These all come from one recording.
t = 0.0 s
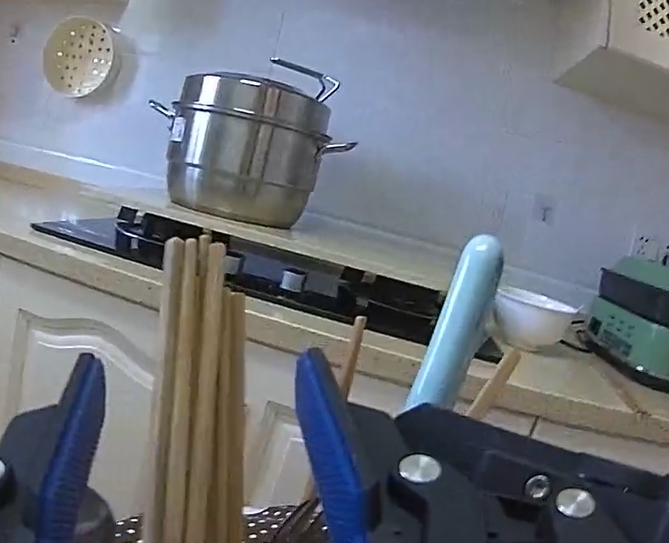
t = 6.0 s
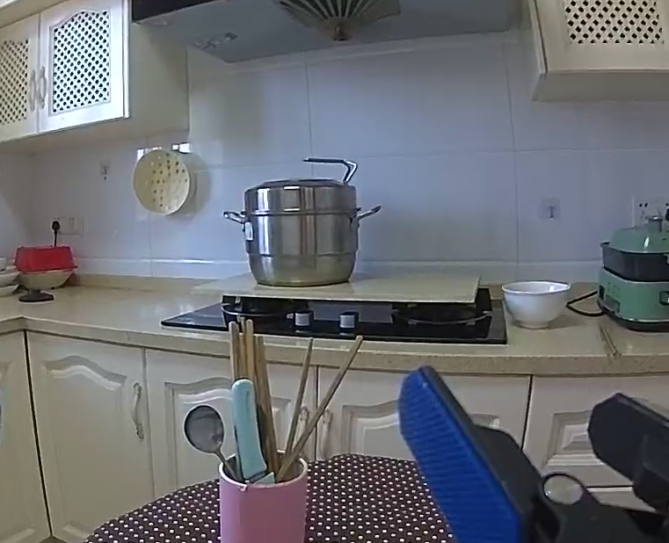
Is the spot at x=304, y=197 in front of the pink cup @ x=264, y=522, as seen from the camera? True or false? false
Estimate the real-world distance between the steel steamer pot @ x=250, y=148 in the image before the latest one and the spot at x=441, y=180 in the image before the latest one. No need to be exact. In the real scene, the steel steamer pot @ x=250, y=148 in the image before the latest one and the spot at x=441, y=180 in the image before the latest one are separated by 48 cm, point to point.
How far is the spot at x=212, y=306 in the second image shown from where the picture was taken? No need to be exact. The distance between the lens and the spot at x=212, y=306 in the second image shown is 139 cm.
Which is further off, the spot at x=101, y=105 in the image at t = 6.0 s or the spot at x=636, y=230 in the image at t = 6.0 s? Of the spot at x=101, y=105 in the image at t = 6.0 s and the spot at x=636, y=230 in the image at t = 6.0 s, the more remote from the camera is the spot at x=101, y=105 in the image at t = 6.0 s.
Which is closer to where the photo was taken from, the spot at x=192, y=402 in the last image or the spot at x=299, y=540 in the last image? Of the spot at x=192, y=402 in the last image and the spot at x=299, y=540 in the last image, the camera is closer to the spot at x=299, y=540 in the last image.
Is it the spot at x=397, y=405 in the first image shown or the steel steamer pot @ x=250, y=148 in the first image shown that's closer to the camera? Checking the spot at x=397, y=405 in the first image shown against the steel steamer pot @ x=250, y=148 in the first image shown, the one with less depth is the spot at x=397, y=405 in the first image shown.
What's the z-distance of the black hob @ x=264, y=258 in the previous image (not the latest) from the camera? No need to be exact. Seen from the camera, the black hob @ x=264, y=258 in the previous image (not the latest) lies at a depth of 82 cm.
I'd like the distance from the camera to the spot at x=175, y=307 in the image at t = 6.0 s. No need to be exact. The spot at x=175, y=307 in the image at t = 6.0 s appears at a camera distance of 142 cm.
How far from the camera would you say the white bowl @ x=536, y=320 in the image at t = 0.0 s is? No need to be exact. In camera coordinates, the white bowl @ x=536, y=320 in the image at t = 0.0 s has a depth of 80 cm.
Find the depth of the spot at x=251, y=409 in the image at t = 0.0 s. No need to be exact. As far as I can tell, the spot at x=251, y=409 in the image at t = 0.0 s is 68 cm from the camera.
